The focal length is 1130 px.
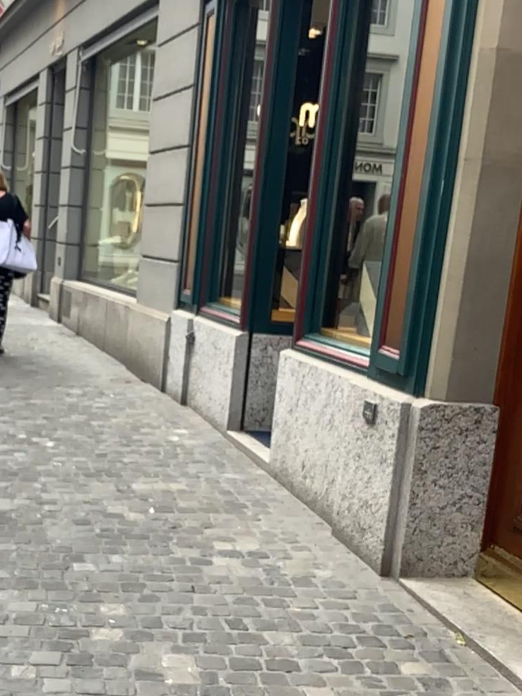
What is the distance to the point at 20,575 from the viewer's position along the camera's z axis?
12.6ft

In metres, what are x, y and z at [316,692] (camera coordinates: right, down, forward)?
(0.16, 0.97, 3.17)

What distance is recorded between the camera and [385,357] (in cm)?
448

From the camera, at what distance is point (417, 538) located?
426cm

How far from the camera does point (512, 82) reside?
413 cm

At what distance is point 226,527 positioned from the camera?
15.3 ft

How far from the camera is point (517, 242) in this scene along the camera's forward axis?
4.18 m

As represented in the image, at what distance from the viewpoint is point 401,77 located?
4543 mm

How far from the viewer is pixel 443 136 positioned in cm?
425

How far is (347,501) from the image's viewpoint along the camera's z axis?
4.71m
